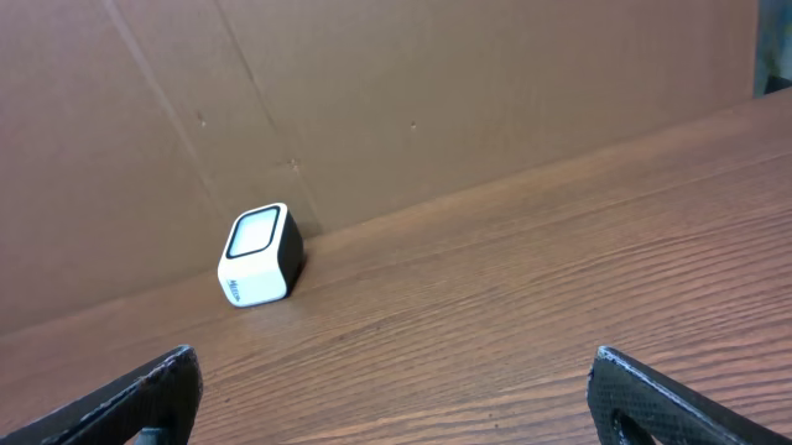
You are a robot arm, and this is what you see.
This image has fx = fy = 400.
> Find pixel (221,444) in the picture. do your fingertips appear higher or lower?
higher
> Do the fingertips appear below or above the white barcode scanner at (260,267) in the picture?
below
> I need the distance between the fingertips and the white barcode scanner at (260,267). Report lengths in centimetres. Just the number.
43.7
